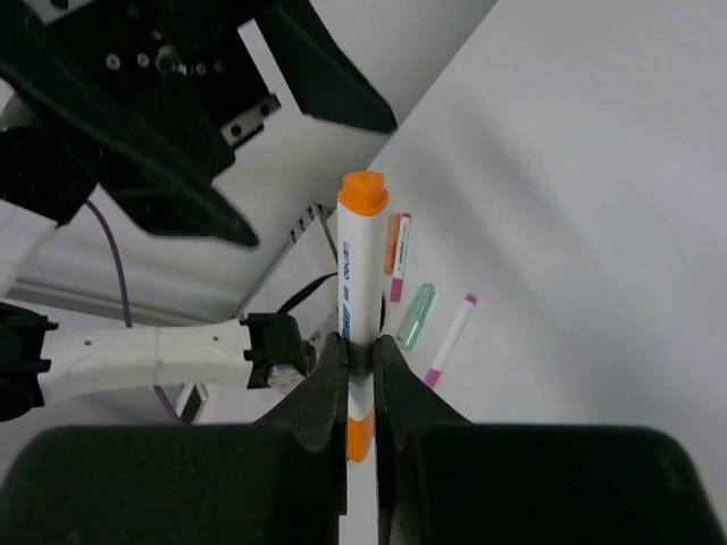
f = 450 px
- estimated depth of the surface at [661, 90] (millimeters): 401
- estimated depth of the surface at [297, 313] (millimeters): 755
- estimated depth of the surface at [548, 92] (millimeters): 495
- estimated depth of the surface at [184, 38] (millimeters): 201
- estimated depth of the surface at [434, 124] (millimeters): 629
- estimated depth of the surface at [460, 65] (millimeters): 620
